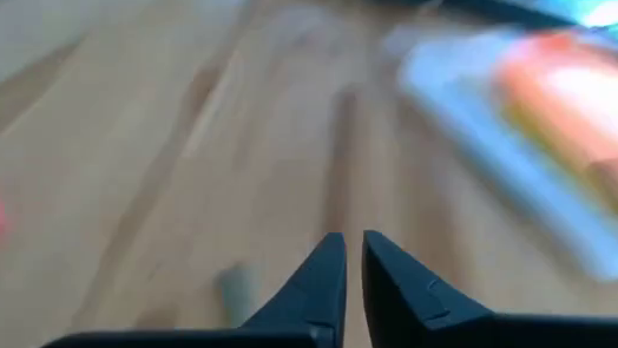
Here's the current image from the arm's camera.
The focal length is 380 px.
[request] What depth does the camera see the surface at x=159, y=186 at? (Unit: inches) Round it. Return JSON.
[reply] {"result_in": 9}
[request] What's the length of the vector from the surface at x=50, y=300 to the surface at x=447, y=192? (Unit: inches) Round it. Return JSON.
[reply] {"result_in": 9}
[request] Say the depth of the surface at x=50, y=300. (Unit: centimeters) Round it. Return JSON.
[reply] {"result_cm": 16}
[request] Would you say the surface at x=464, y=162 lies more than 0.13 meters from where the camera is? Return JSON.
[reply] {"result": true}
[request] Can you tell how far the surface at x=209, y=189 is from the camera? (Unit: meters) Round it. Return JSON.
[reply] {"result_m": 0.22}
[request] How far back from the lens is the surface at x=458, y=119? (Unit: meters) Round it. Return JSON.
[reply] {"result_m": 0.33}
